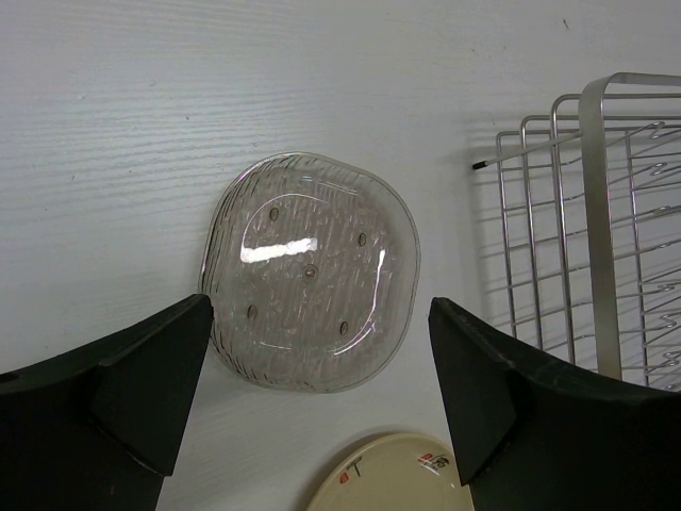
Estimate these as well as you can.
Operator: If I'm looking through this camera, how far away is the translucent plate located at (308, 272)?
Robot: Approximately 27.4 centimeters.
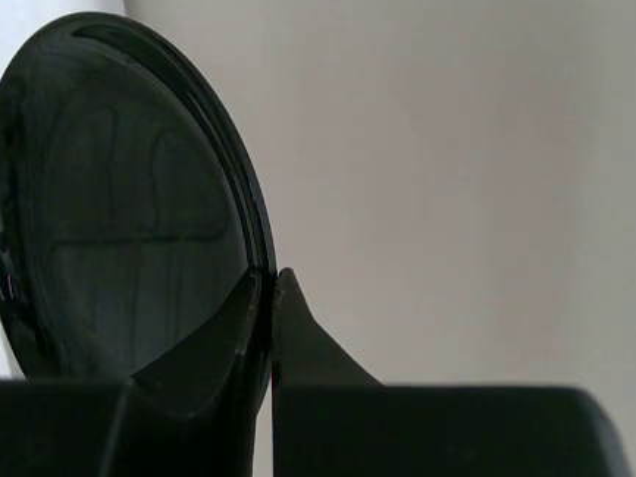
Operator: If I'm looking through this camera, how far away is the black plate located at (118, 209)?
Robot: Approximately 17.7 centimeters.
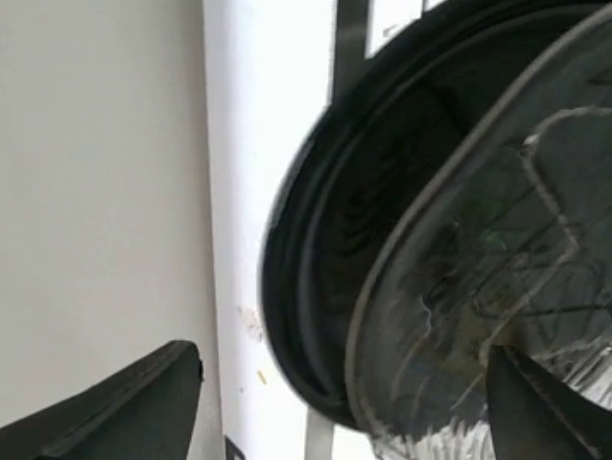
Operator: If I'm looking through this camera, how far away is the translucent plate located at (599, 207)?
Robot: Approximately 17.9 centimeters.
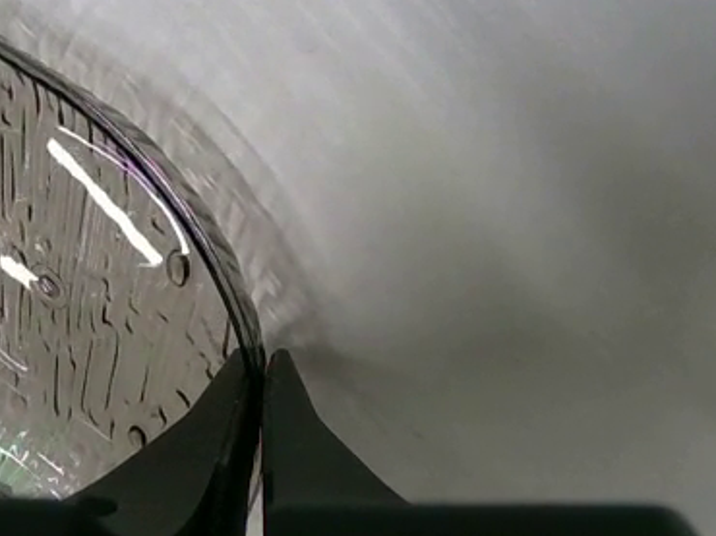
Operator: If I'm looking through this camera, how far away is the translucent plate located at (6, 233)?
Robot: Approximately 16.6 centimeters.
